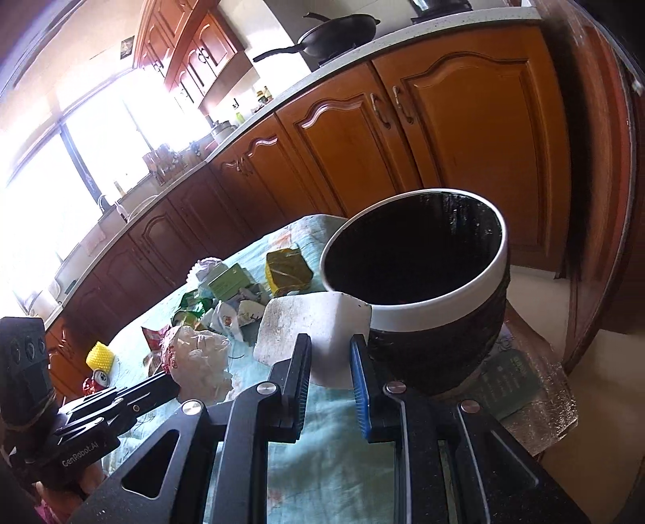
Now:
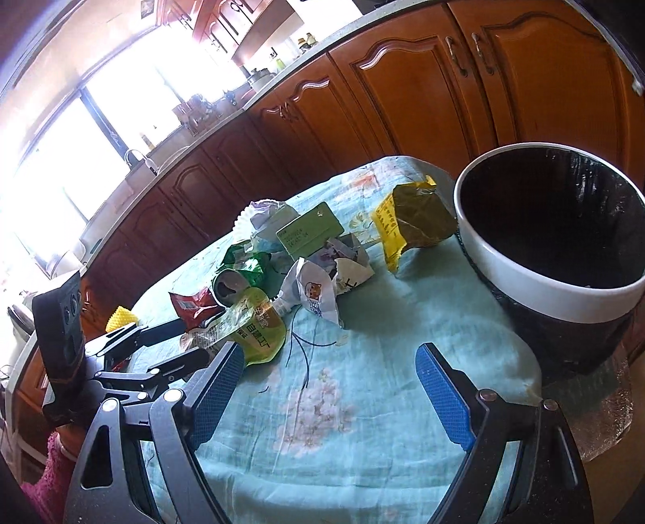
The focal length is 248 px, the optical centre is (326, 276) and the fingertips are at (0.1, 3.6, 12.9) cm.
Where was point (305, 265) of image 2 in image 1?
[222, 305]
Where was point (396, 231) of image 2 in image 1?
[271, 281]
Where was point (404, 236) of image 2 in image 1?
[278, 284]
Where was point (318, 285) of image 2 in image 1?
[229, 317]
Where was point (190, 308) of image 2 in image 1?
[157, 338]
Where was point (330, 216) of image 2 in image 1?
[241, 272]
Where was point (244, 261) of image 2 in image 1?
[194, 305]
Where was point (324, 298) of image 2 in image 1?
[233, 325]
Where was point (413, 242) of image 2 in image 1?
[291, 287]
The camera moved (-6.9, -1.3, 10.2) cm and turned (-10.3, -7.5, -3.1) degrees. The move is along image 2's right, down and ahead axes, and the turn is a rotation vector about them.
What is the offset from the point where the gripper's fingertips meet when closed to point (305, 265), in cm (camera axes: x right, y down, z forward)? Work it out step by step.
Match in image 1: (222, 305)
Lens distortion: too large to triangulate
Depth ≈ 17.6 cm
Right of the camera = (x - centre x) × depth / focal length = (305 - 326) × 17.6 / 248 = -1.5 cm
Down from the camera = (y - centre y) × depth / focal length = (265 - 276) × 17.6 / 248 = -0.8 cm
Offset = (right, down, depth) - fingertips = (-1.5, -0.8, 17.6) - (0.1, 3.6, 12.9) = (-1.6, -4.4, 4.7) cm
Between the fingers? no
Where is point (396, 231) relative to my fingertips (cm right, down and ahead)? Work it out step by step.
Match in image 1: (271, 281)
Lens distortion: small
With the camera's turn undone = (271, 281) rotated by (10.3, 7.5, 3.1) degrees = (305, 234)
Parallax in x = 305 - 396 = -91 px
Pixels from centre = 305 - 326 = -21 px
Depth = (focal length × move right - pixels from centre × move ahead) / parallax = (248 × (-6.9) - (-21) × 10.2) / (-91) = (-1711.2 - (-214.2)) / (-91) = -1497 / (-91) = 16.5 cm
Right of the camera ≈ 4.8 cm
Down from the camera ≈ -3.1 cm
Offset = (right, down, depth) - fingertips = (4.8, -3.1, 16.5) - (0.1, 3.6, 12.9) = (4.7, -6.7, 3.6) cm
Between the fingers? no
